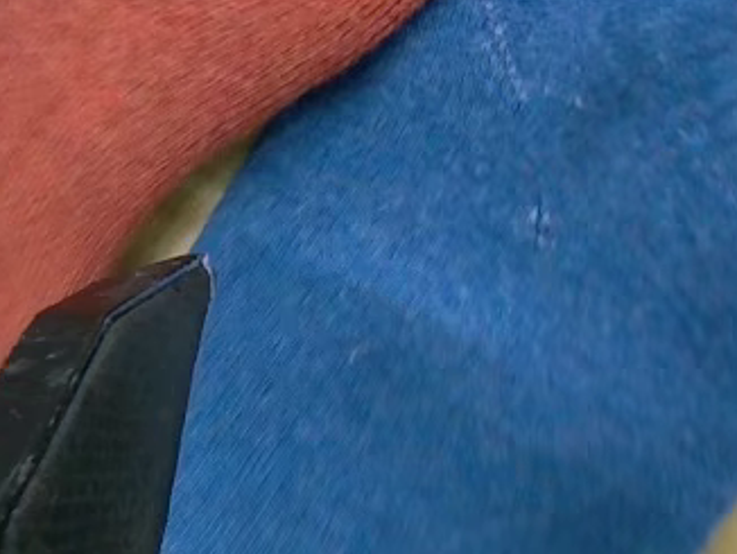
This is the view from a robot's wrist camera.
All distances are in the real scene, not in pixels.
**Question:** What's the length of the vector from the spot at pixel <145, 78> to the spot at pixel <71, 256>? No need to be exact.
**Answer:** approximately 3 centimeters

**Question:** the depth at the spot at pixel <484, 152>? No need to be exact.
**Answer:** approximately 13 centimeters

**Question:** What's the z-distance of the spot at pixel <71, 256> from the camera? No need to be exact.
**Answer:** approximately 13 centimeters

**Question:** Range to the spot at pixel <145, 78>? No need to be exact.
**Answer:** approximately 13 centimeters

